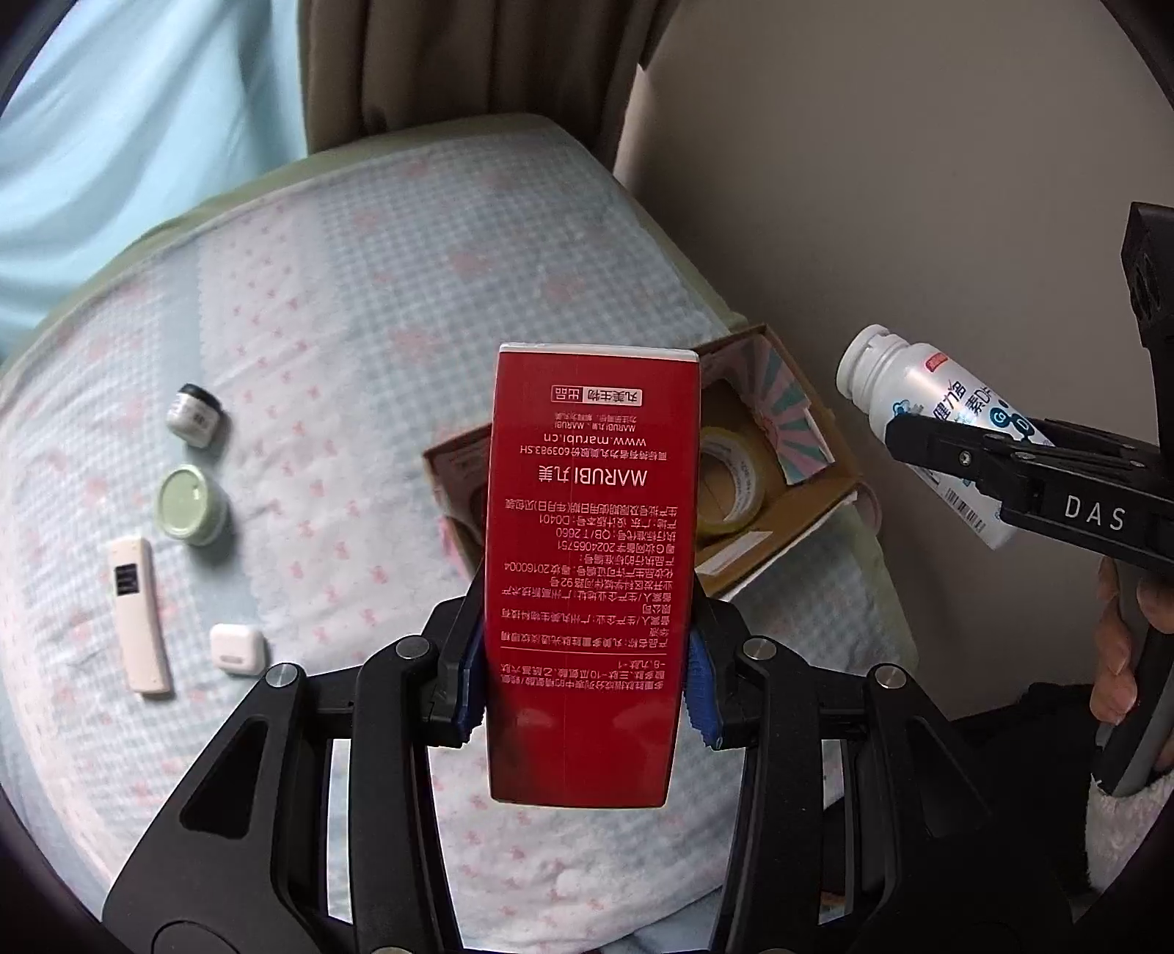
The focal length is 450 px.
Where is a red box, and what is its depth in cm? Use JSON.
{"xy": [593, 452], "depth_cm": 8.4}
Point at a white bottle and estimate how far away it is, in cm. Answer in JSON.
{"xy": [886, 376], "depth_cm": 14.9}
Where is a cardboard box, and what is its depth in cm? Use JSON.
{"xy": [458, 465], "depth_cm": 32.1}
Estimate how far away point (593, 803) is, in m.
0.077
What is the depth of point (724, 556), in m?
0.337
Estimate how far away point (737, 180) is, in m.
0.585
